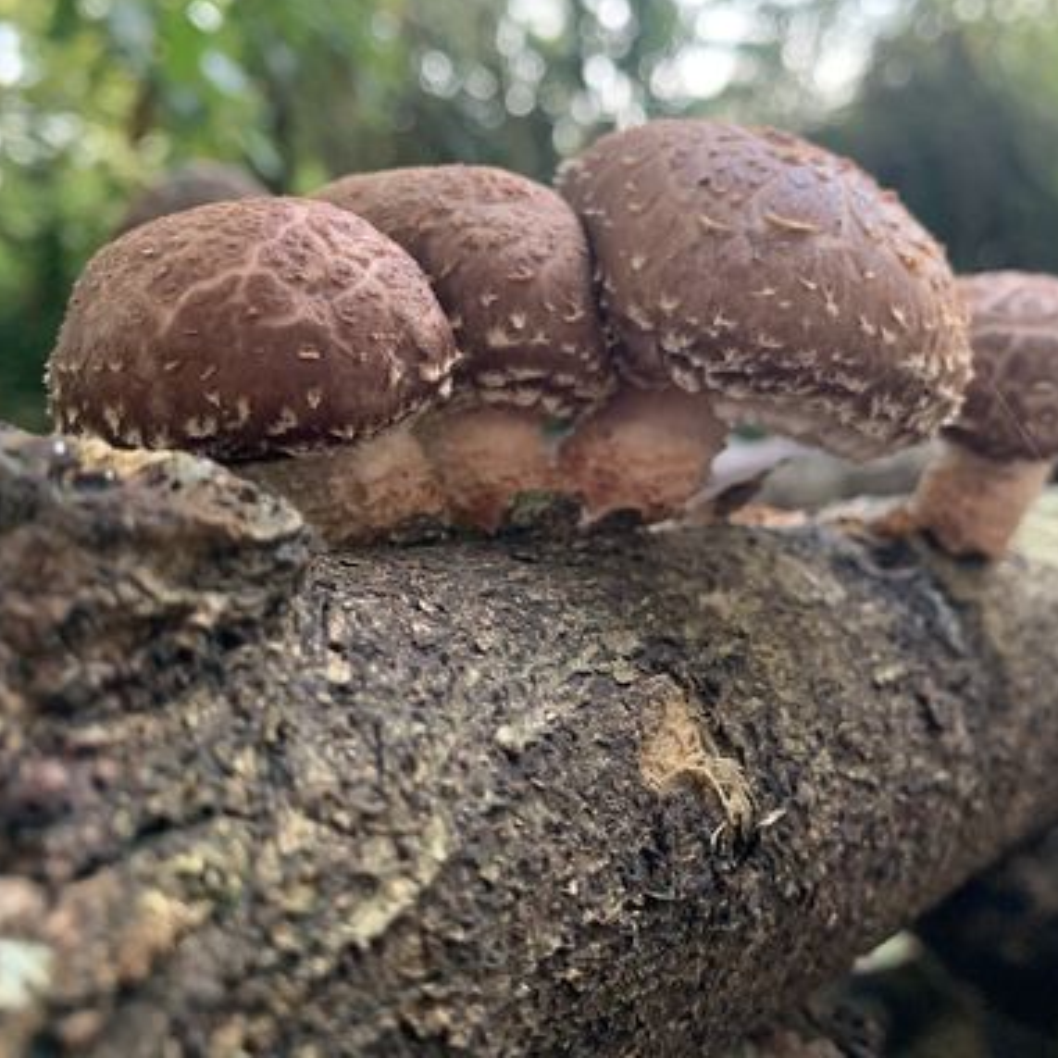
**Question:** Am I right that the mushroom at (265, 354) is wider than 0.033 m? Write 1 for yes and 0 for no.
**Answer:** 1

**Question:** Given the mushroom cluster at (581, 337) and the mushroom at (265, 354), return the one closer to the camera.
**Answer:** The mushroom

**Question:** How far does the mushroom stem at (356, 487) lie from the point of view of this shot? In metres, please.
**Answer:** About 0.268 m

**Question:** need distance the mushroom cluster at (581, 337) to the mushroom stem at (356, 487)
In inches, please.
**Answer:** About 1.7 in

